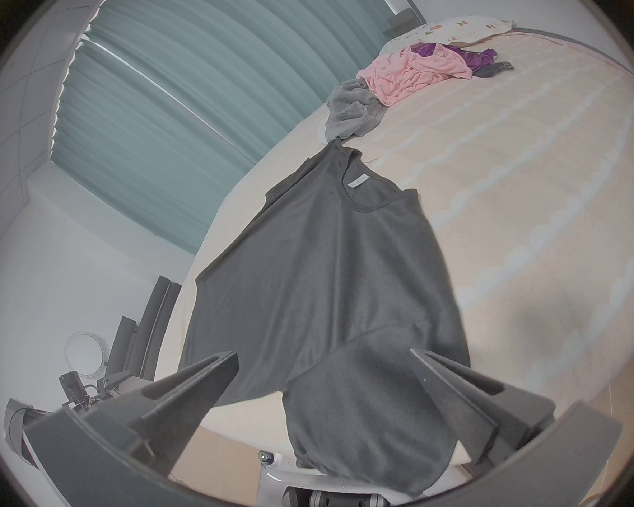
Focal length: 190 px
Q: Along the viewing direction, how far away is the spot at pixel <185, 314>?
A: 59.0 cm
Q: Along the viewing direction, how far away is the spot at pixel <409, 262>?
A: 15.3 cm
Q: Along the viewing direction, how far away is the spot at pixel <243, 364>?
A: 23.0 cm
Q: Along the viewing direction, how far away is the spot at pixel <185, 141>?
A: 132.4 cm
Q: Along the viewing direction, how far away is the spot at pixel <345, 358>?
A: 14.4 cm
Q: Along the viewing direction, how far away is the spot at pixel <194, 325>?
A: 44.8 cm
